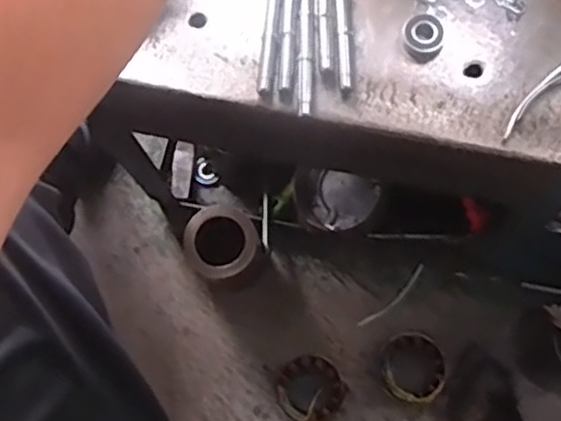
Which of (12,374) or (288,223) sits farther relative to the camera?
(288,223)

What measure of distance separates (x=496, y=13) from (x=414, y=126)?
0.389ft

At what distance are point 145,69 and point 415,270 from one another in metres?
0.521

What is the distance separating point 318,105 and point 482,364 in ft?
1.667

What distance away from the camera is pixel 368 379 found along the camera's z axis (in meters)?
0.899

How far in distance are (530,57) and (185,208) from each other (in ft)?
1.733

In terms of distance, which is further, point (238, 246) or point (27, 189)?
point (238, 246)

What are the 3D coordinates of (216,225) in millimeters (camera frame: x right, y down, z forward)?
(-76, 17, 816)

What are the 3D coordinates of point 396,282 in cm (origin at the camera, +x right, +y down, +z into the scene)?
(15.6, 9.6, 91.7)

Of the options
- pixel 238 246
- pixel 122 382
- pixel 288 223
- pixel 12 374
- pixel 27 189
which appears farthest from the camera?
pixel 288 223

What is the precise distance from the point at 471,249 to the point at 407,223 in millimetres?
95

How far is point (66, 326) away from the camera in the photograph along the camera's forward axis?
521 millimetres

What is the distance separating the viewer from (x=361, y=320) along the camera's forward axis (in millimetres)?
917

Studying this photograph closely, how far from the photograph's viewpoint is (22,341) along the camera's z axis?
0.489 meters

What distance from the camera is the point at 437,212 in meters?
0.893

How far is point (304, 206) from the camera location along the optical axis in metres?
0.920

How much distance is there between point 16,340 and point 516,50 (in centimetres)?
43.3

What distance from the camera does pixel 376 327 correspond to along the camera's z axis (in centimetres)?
91.0

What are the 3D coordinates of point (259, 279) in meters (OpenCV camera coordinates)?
(-0.028, 0.093, 0.934)

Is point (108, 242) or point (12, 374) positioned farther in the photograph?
point (108, 242)

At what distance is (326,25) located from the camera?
1.742 feet

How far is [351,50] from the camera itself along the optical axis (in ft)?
1.738

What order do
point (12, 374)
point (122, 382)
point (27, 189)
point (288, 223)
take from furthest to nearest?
1. point (288, 223)
2. point (122, 382)
3. point (12, 374)
4. point (27, 189)
